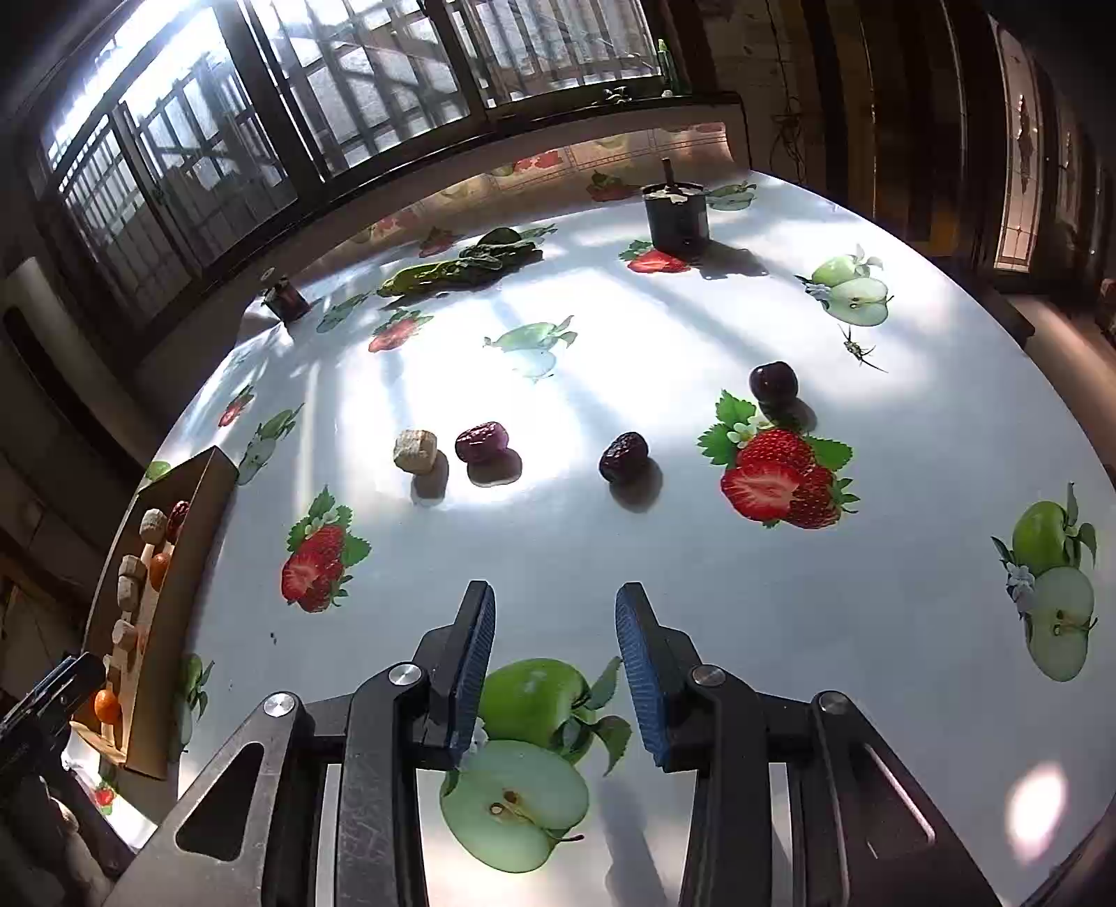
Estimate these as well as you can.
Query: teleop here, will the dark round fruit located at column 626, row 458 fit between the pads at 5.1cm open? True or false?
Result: True
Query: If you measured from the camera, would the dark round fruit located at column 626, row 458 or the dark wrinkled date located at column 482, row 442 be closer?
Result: The dark round fruit
